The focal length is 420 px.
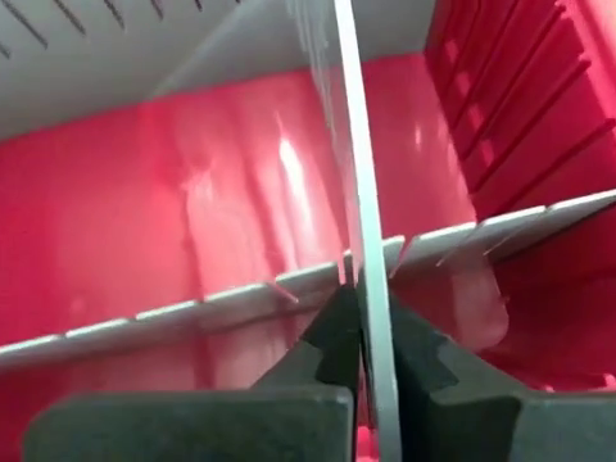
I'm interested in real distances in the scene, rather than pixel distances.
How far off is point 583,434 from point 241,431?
0.098ft

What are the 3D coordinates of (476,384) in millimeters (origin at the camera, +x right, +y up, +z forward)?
(24, -22, 59)

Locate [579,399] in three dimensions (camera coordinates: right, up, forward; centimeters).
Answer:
(2.3, -1.4, 3.4)

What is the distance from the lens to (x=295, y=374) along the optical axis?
0.063m

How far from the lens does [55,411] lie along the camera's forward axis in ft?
0.119

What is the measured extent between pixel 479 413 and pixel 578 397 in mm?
12

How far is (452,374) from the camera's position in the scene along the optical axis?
0.062 meters

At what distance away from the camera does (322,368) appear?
0.064 m

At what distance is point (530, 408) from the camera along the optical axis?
35 millimetres

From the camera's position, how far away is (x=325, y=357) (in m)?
0.068

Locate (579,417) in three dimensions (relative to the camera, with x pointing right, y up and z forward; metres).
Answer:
(0.023, -0.016, 0.035)

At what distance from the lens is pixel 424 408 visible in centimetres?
6.0

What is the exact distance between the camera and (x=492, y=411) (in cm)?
4.1

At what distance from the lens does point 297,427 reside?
0.036 metres
